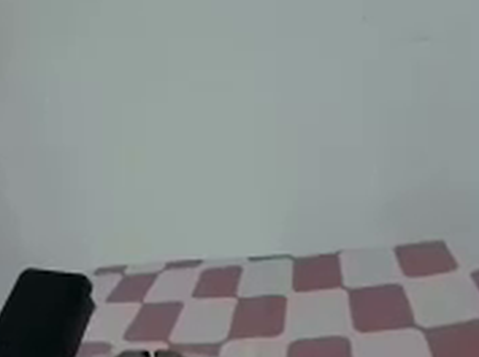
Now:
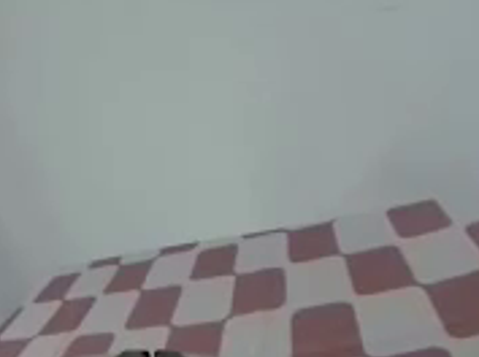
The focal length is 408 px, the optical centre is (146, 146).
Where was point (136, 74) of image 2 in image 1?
[158, 83]
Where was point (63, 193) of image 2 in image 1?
[75, 194]
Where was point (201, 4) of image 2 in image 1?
[229, 19]
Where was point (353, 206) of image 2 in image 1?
[361, 240]
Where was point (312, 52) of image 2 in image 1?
[336, 77]
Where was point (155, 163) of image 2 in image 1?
[169, 173]
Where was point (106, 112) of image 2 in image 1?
[125, 118]
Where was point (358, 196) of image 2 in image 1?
[368, 231]
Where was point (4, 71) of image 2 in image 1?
[27, 68]
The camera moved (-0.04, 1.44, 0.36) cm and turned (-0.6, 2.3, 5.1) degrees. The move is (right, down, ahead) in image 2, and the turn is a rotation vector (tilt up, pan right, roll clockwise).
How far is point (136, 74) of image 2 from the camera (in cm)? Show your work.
In image 1: (158, 83)
Lens distortion: small
Without the rotation = (158, 83) rotated by (0.6, -2.3, -5.1) degrees = (136, 79)
Parallax in y = 79 - 74 = 5 px, too small to triangulate
Depth by eye ≈ 114.2 cm
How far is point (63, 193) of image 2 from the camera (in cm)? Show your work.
In image 1: (75, 194)
Lens distortion: small
Without the rotation = (75, 194) rotated by (0.6, -2.3, -5.1) degrees = (63, 197)
Parallax in y = 197 - 193 = 4 px, too small to triangulate
Depth by eye ≈ 134.9 cm
